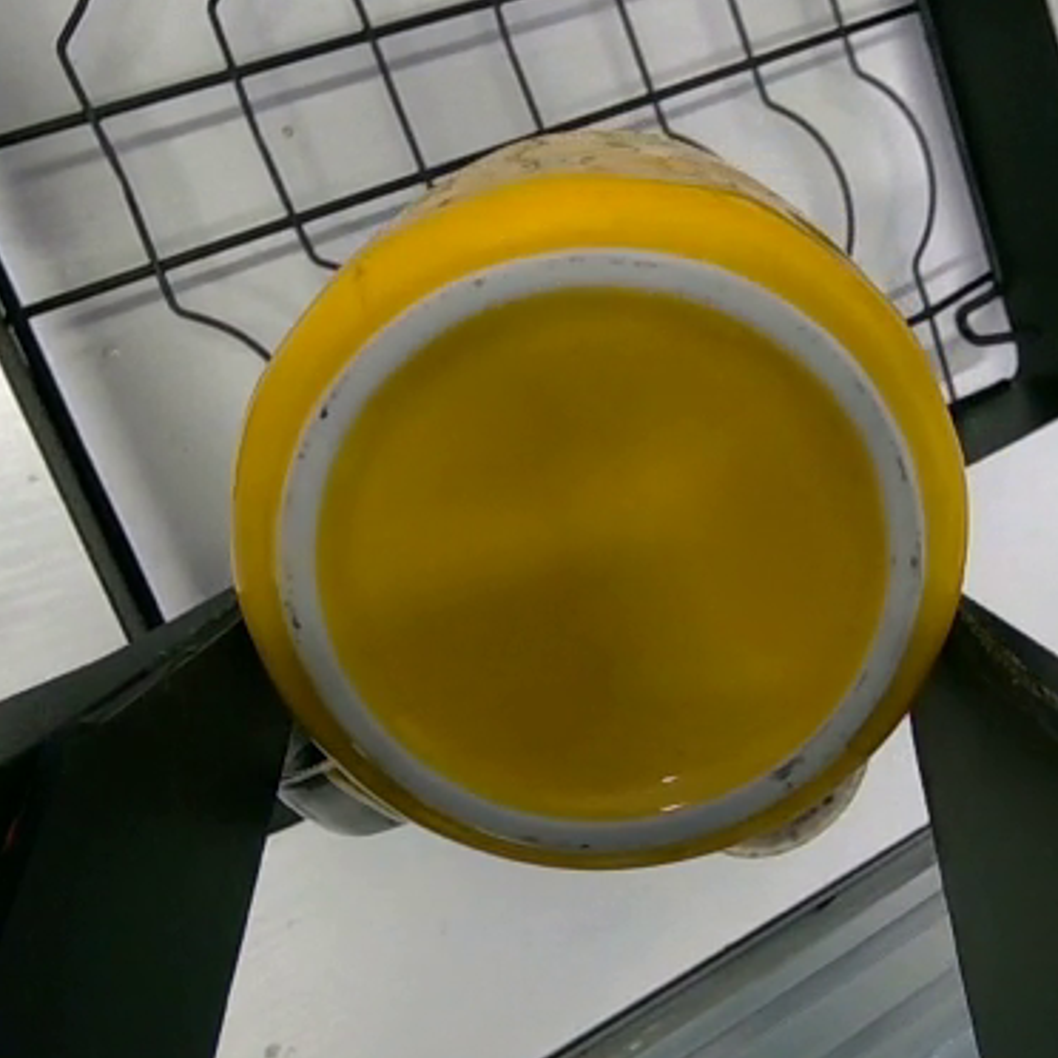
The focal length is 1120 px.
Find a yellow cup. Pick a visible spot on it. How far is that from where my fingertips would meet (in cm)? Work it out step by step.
Where the fingertips would meet: at (608, 603), depth ≈ 14.9 cm
Yellow cup: at (604, 484), depth ≈ 11.7 cm
Forward = object depth - fingertip depth = 11.7 - 14.9 = -3.2 cm
Right of the fingertips ≈ 0.1 cm
Down from the fingertips ≈ -1.6 cm
Total distance = √(forward² + right² + down²) = √((-3.2)² + 0.1² + (-1.6)²) = 3.6 cm
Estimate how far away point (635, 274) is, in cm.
10.7
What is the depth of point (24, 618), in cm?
27.7
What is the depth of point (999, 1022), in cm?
11.1
